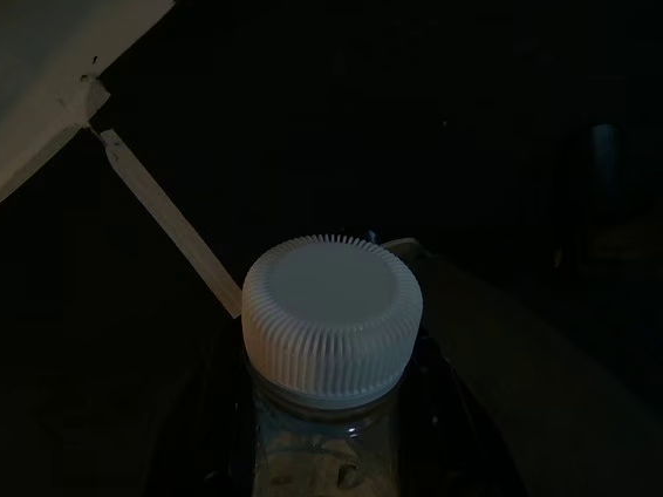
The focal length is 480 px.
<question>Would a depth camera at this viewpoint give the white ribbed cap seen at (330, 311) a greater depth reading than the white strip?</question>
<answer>No.</answer>
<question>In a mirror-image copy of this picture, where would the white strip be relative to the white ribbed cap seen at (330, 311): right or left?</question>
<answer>Right.</answer>
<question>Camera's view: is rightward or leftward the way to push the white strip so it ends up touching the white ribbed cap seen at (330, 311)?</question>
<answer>Rightward.</answer>
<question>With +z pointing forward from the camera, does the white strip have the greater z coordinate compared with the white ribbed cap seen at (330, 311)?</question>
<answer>Yes.</answer>
